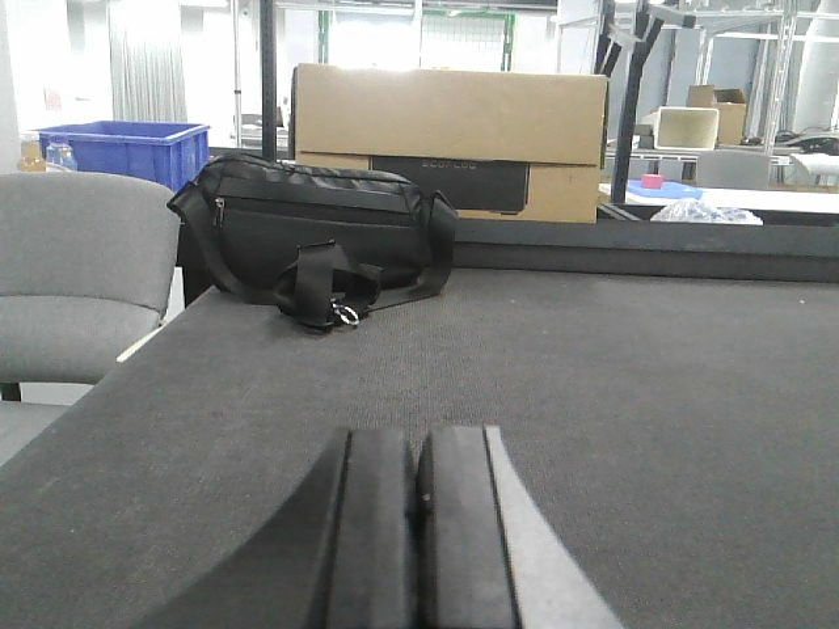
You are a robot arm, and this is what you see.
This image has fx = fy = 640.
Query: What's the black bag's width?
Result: Best guess: 32.5 cm.
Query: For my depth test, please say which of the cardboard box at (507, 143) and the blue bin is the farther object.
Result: The farther one is the blue bin.
